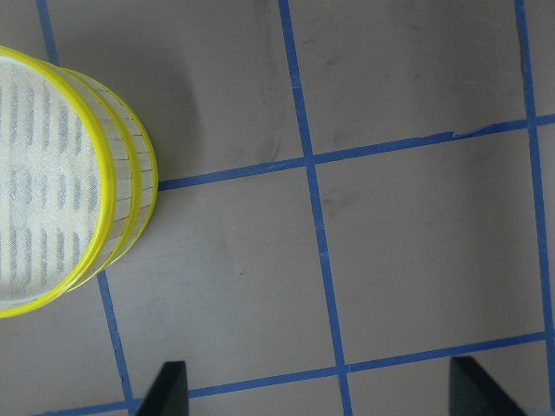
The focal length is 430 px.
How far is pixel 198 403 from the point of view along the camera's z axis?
1.624ft

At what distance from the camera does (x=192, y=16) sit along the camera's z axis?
434mm

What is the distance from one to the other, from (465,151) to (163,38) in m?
0.333

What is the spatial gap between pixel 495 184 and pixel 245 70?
29.0 cm

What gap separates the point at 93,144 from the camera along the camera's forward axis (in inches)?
13.05

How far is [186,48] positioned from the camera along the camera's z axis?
43.9 centimetres

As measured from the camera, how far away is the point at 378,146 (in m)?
0.450

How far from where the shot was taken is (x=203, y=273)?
473mm

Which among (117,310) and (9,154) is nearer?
(9,154)

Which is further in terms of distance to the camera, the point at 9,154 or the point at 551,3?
the point at 551,3

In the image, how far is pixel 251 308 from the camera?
0.477 meters

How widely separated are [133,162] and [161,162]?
0.066m

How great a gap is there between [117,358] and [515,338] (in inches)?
17.65

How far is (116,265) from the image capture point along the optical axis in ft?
1.552

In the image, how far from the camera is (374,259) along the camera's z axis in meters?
0.467

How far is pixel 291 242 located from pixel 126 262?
0.597 feet

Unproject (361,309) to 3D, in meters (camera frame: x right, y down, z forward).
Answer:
(0.093, 0.113, 0.476)

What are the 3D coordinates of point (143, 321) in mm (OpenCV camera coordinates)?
(-148, 126, 482)

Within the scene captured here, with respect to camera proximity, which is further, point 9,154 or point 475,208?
point 475,208

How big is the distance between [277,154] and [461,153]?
0.193 m

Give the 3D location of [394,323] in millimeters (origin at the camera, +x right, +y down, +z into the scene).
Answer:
(130, 129, 477)
